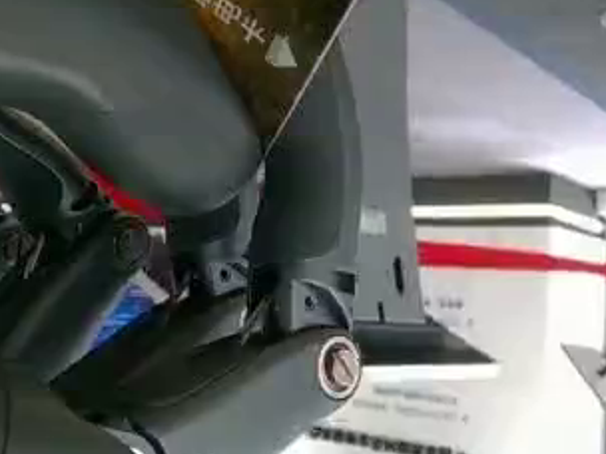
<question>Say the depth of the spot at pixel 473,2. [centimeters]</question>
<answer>249.0 centimeters</answer>
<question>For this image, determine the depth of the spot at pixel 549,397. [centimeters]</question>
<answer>463.9 centimeters</answer>
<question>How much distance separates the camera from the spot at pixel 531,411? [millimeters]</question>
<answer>4629 millimeters</answer>
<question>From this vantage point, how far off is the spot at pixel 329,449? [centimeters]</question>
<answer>516.4 centimeters</answer>
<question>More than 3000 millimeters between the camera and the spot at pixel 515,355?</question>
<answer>Yep</answer>
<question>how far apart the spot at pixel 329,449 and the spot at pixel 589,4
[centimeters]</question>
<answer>338.2 centimeters</answer>
